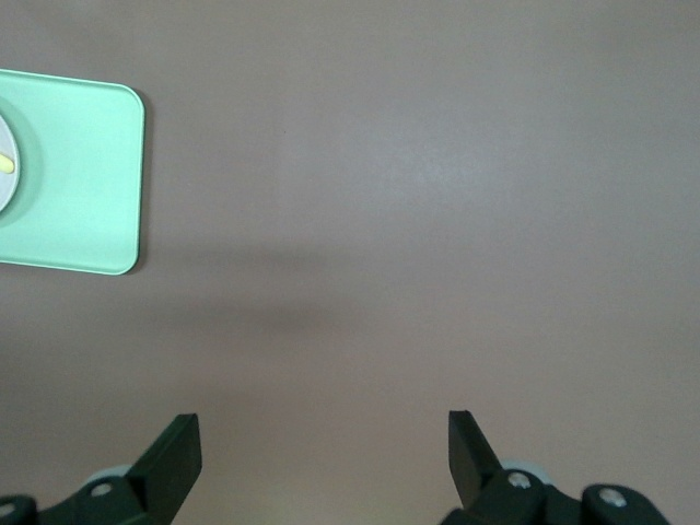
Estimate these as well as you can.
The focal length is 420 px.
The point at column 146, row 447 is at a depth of 25.9 inches.
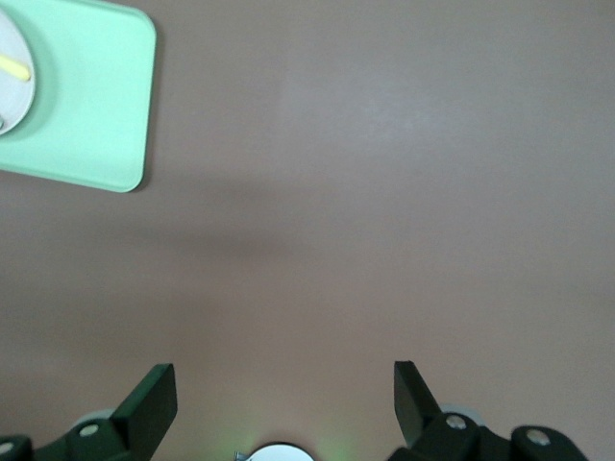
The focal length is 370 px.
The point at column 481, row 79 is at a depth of 21.6 inches.
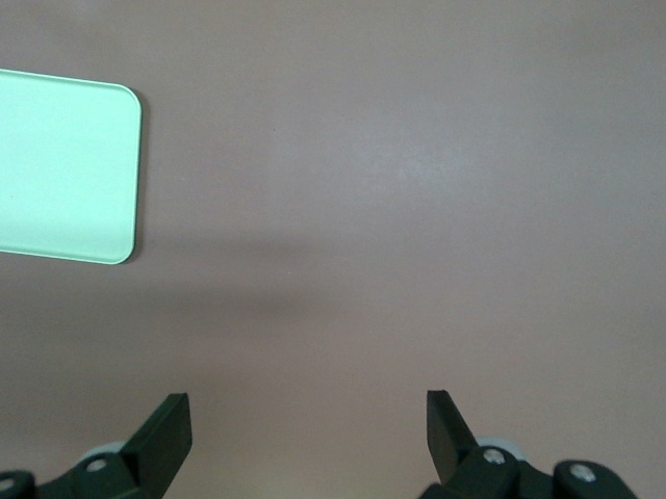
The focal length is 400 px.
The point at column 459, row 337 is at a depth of 25.1 inches.
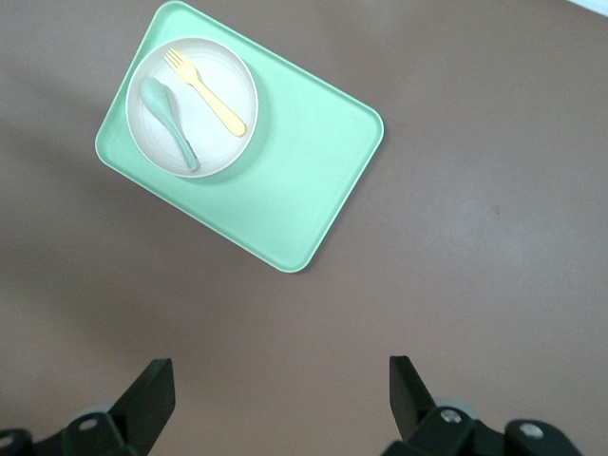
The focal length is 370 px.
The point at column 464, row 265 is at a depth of 20.6 inches.
